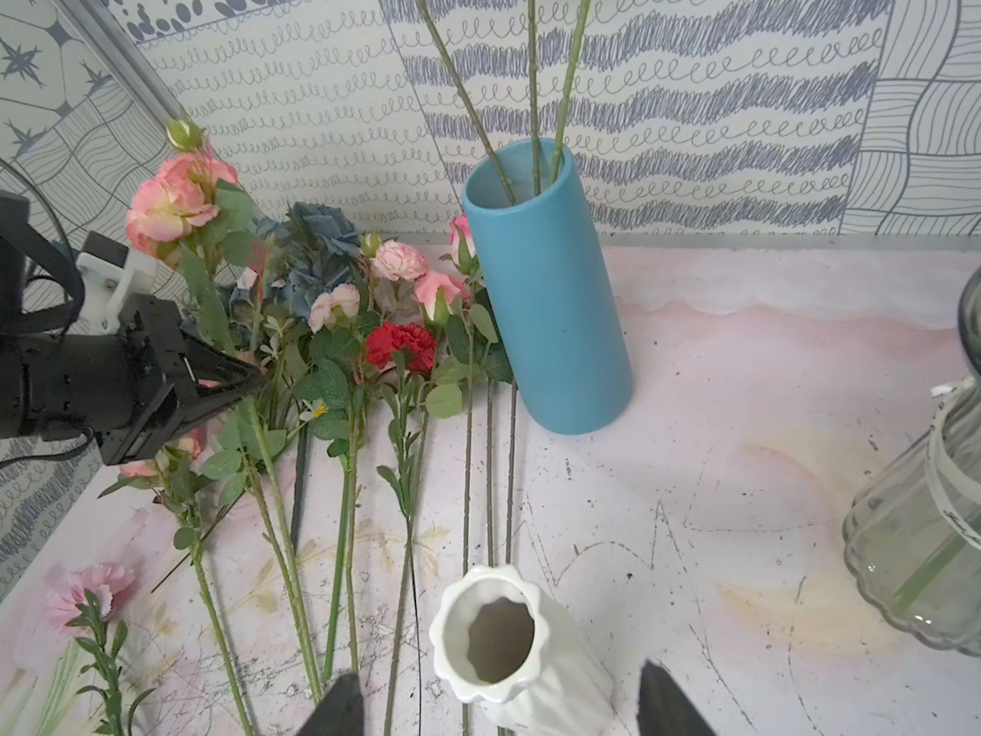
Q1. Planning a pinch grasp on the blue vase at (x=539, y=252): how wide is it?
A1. 79 millimetres

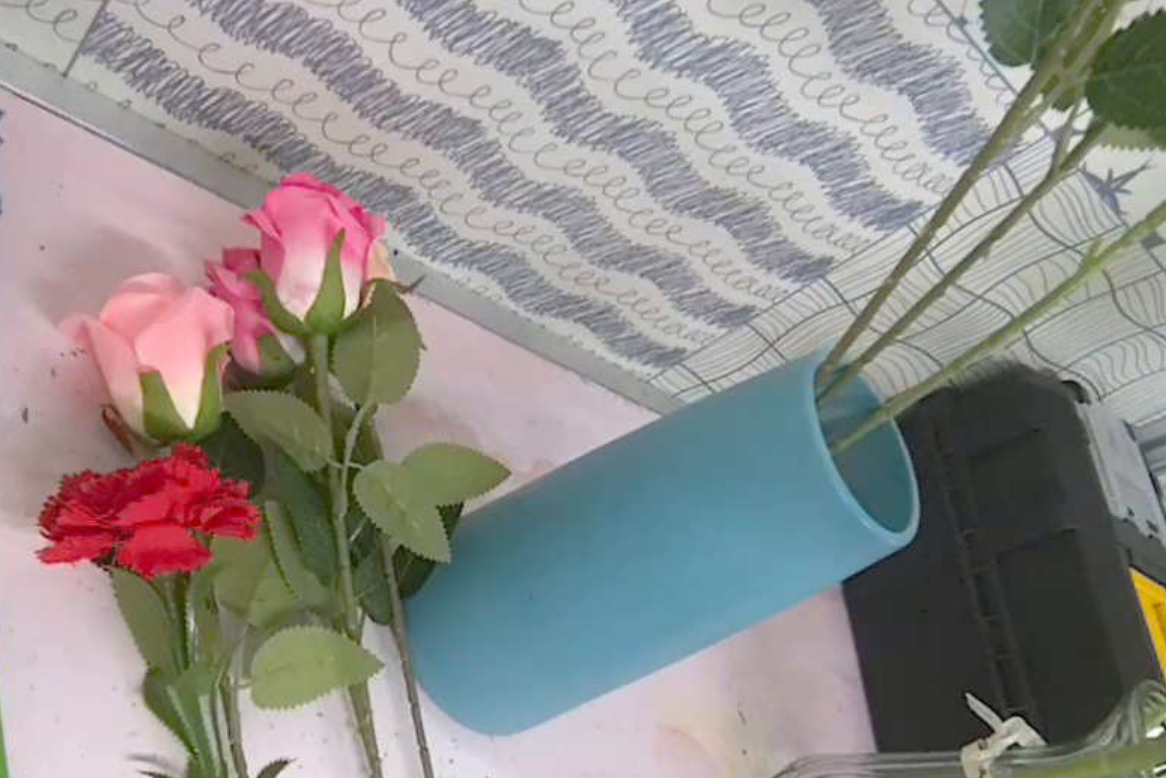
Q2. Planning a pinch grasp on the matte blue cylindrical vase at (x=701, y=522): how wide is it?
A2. 81 millimetres

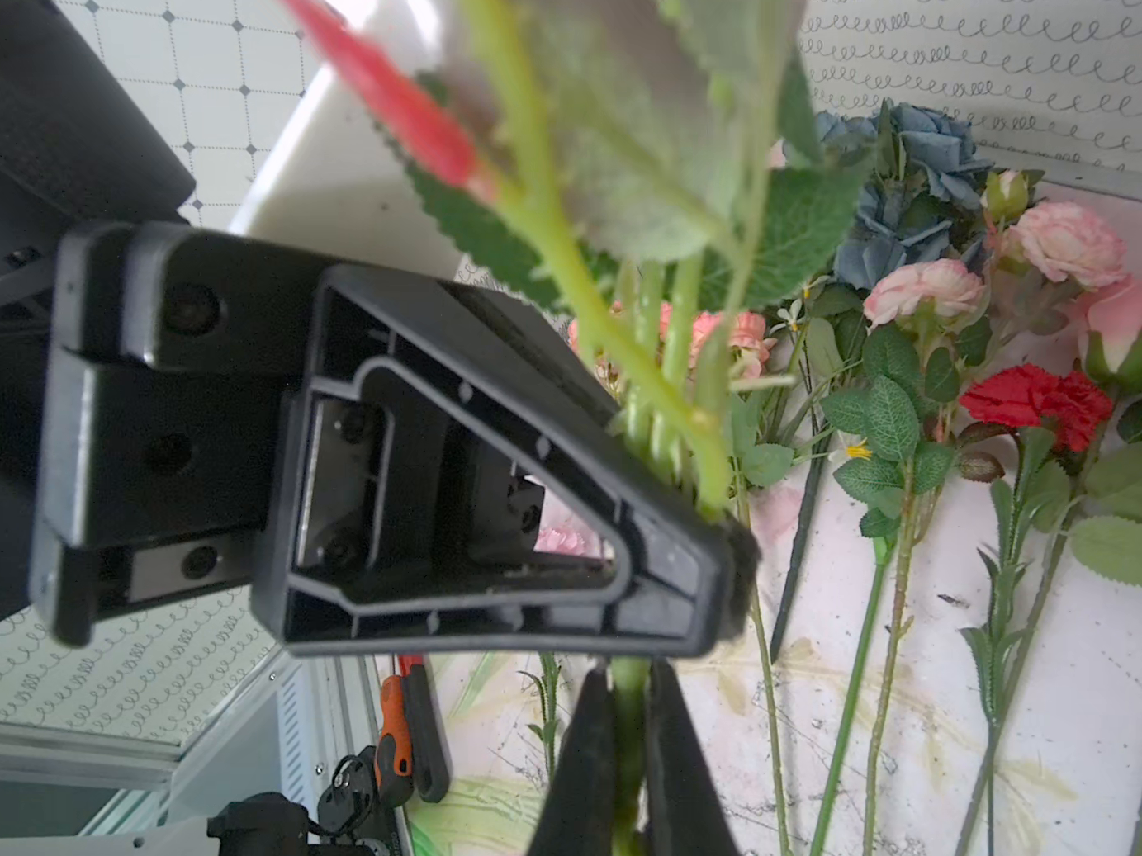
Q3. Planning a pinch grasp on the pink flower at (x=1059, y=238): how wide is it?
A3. 44 millimetres

